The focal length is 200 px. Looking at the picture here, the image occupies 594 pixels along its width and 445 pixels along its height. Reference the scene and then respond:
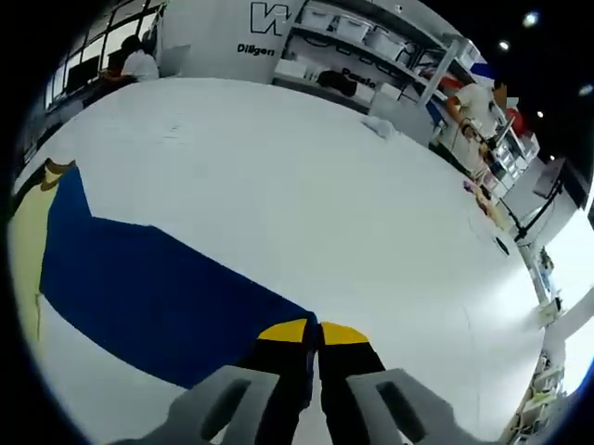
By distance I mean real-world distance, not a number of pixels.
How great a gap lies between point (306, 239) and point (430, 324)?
0.175 meters

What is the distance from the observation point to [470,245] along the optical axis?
0.342 m

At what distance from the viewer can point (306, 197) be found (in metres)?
0.239

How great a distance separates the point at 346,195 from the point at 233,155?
172 millimetres

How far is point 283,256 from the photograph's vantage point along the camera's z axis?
0.176 meters

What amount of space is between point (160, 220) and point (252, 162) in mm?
147

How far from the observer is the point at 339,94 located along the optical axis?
4.915 ft

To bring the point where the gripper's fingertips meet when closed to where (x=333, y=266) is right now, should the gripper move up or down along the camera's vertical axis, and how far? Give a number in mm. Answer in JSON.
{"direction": "up", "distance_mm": 22}

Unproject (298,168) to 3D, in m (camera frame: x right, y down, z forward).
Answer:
(-0.015, -0.094, 0.275)

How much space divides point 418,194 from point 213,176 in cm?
39.5

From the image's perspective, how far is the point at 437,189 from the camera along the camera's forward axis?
46.6 cm

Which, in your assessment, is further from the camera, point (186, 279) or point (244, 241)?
point (244, 241)

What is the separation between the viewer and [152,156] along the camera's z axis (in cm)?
19.7

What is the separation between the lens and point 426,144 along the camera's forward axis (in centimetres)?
93.6

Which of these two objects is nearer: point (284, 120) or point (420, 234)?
point (420, 234)

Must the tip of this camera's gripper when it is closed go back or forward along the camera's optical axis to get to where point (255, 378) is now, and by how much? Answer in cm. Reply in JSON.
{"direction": "back", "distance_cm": 7.6}

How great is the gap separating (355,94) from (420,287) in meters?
2.014

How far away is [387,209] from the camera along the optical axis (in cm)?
28.5

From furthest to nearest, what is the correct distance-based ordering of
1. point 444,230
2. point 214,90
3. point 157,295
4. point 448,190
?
1. point 448,190
2. point 214,90
3. point 444,230
4. point 157,295

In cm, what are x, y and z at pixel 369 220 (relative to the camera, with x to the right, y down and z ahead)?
(8.2, -1.7, 25.3)

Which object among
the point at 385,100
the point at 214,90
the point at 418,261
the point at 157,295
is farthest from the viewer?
the point at 385,100

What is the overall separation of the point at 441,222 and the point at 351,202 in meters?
0.231

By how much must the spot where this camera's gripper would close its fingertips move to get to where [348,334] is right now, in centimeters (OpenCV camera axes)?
(0.9, -0.4, -3.9)

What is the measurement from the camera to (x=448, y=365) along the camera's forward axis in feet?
0.477

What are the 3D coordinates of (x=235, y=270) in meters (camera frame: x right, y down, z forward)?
(-0.060, 0.031, 0.152)

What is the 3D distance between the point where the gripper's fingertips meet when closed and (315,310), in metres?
0.028

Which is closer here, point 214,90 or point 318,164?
point 318,164
